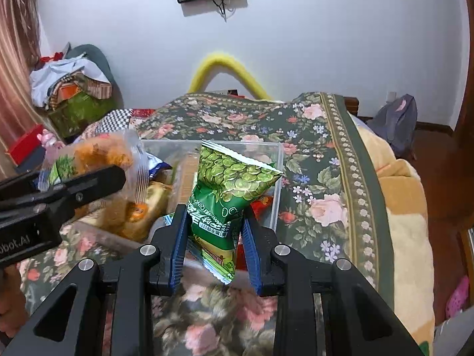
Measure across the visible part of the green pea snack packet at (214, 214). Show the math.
Physical size ≈ 6.1 cm
Edges: (195, 256), (243, 155)
Size in the image = sqrt((243 - 195)^2 + (256 - 155)^2) = 112 px
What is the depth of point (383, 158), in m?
0.26
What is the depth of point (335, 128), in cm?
35.8
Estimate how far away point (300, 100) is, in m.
0.46
